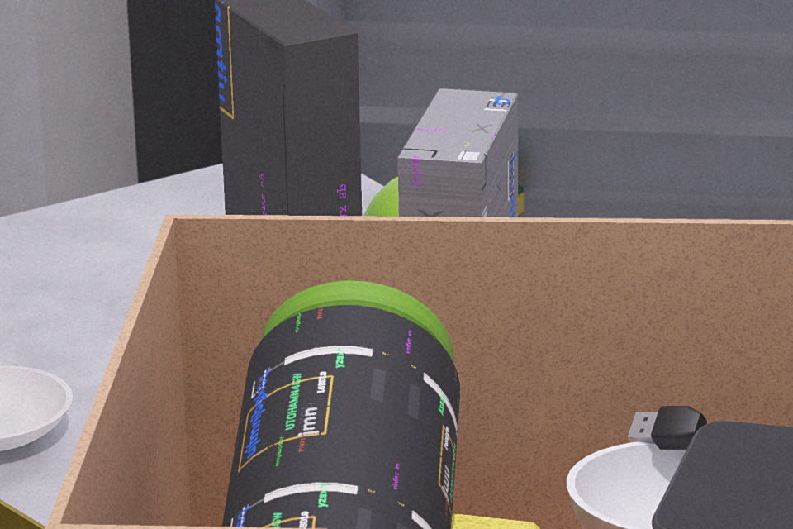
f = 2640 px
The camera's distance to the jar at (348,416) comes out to 91.7 cm.
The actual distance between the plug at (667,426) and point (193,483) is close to 22.3 cm.
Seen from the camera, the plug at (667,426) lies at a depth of 100.7 cm.
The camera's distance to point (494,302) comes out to 107.7 cm.
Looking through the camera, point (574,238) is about 106.3 cm away.
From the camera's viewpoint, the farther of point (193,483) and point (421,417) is point (193,483).
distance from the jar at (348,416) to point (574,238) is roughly 18.2 cm
